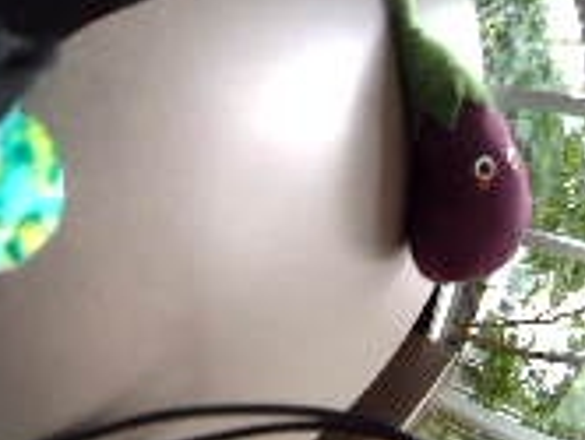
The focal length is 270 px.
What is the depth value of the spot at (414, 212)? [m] Around 0.19 m.
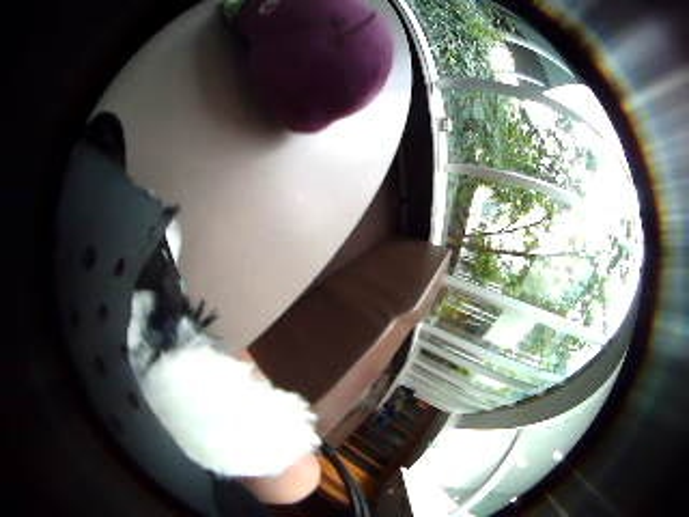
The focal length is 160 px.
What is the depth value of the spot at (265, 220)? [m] Around 0.11 m.
